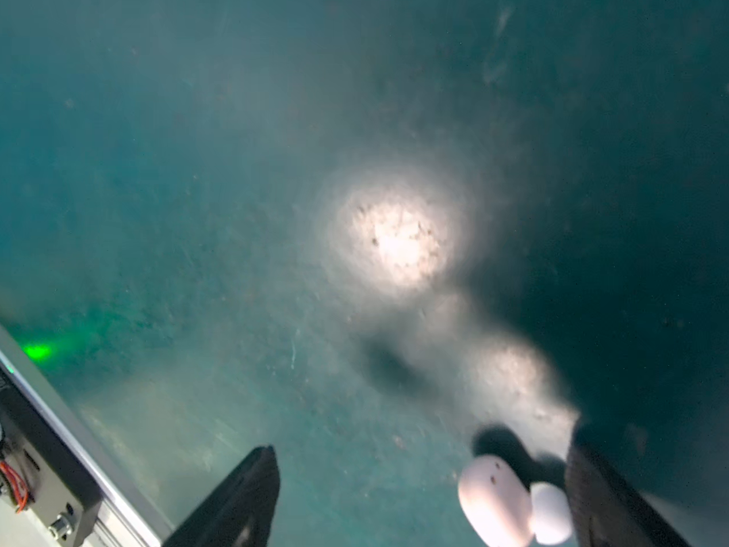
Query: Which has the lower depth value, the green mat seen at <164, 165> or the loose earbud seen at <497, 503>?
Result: The loose earbud
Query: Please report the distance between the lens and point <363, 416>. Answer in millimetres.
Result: 126 mm
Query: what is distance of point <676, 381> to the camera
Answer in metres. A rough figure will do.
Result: 0.07 m
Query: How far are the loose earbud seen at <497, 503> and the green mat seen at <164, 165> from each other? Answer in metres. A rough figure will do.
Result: 0.14 m
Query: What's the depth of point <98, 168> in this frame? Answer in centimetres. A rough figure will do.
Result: 15 cm
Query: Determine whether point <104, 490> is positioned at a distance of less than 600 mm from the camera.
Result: Yes
